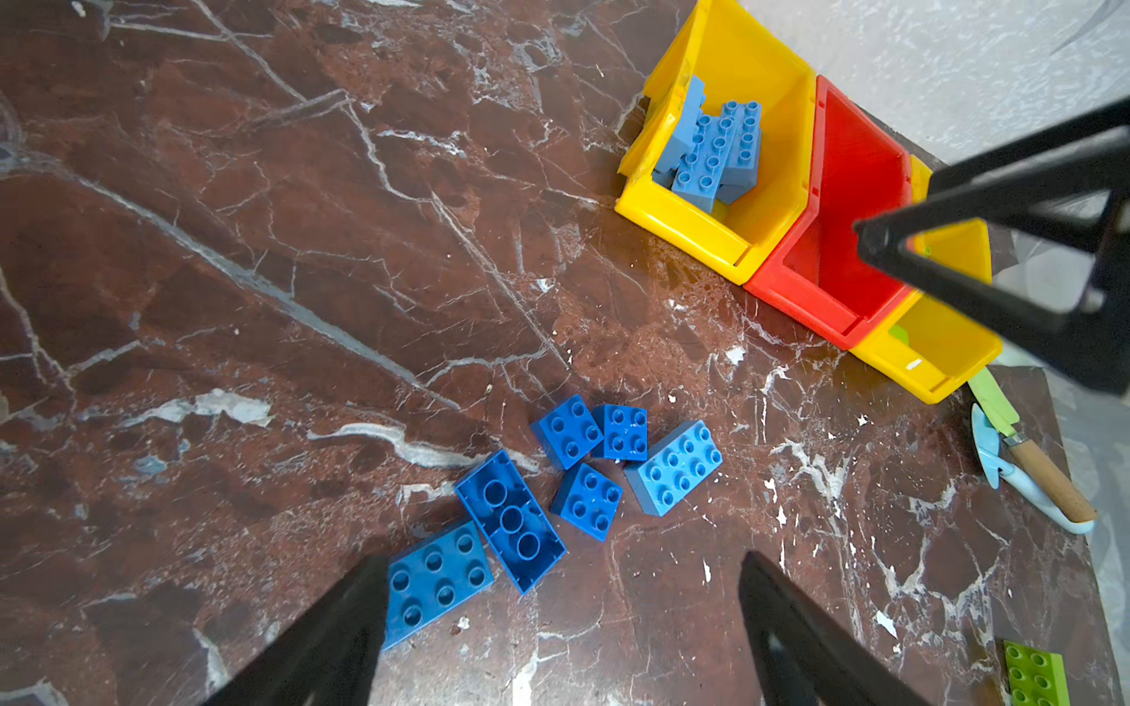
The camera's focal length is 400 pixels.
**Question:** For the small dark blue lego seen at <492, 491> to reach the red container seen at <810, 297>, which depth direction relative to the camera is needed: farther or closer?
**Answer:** Farther.

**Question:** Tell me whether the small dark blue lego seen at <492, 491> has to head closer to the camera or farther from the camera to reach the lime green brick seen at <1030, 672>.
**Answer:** Farther.

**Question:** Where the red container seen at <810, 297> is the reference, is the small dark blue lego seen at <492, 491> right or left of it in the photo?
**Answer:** Left.

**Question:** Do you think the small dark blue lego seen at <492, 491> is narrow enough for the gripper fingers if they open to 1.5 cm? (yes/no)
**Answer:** No.

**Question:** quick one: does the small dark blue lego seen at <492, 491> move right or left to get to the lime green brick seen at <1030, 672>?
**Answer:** Right.

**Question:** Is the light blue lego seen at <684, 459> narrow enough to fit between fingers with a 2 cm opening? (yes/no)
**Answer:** No.

